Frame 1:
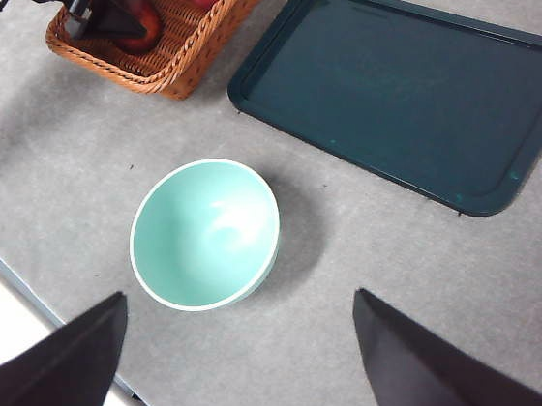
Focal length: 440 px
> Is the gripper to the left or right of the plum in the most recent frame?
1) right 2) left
1) right
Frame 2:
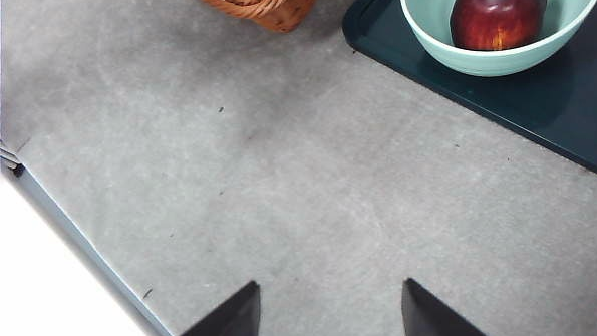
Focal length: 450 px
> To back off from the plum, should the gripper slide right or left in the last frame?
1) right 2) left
2) left
